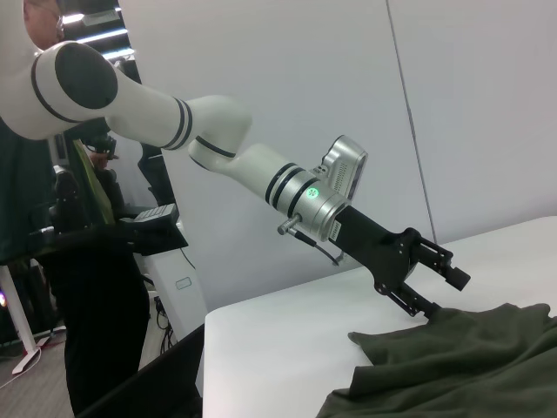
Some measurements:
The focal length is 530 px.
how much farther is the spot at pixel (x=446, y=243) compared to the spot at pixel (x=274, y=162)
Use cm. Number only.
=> 27.1
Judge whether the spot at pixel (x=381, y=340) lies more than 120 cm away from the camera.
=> no
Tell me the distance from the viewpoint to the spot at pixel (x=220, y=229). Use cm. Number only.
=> 85.3
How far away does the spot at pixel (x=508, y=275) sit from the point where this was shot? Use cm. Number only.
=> 66.6
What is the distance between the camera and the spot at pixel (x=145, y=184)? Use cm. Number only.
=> 488.8
